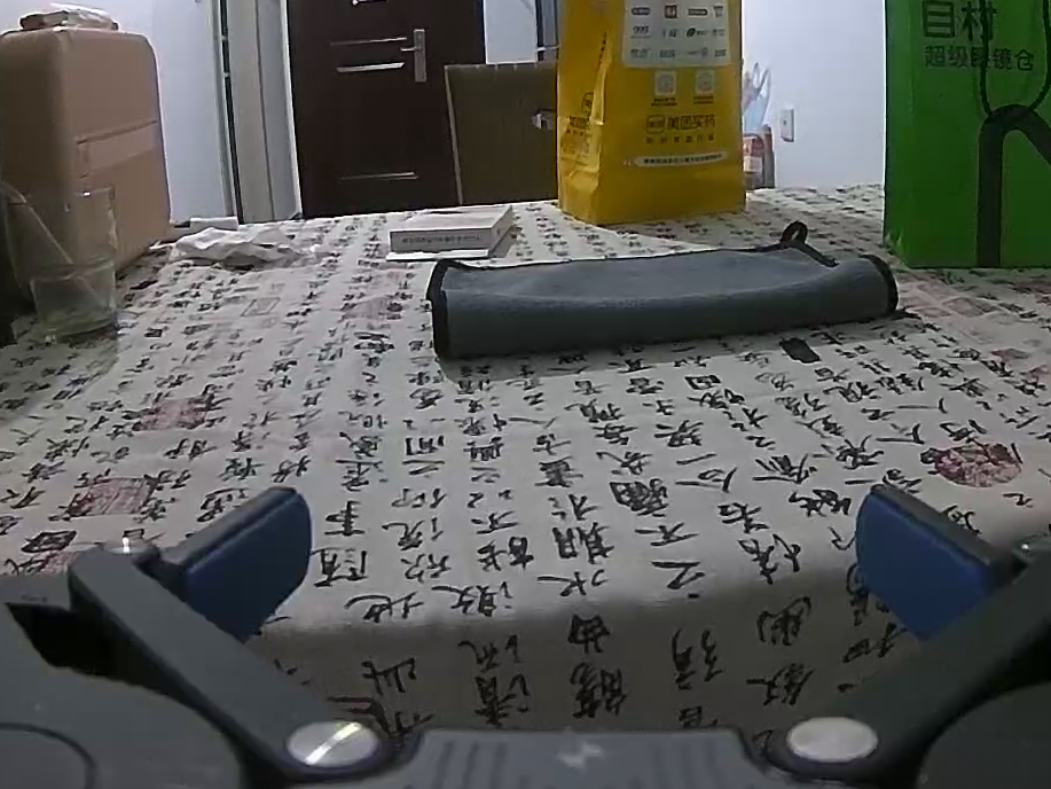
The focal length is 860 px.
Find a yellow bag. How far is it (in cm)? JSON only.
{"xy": [650, 8], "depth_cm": 81.2}
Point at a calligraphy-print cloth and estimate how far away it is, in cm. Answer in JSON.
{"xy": [580, 536], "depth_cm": 30.8}
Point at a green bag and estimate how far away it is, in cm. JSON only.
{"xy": [994, 70], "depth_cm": 61.9}
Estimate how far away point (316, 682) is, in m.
0.251
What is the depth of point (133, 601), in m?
0.077
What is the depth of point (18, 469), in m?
0.352
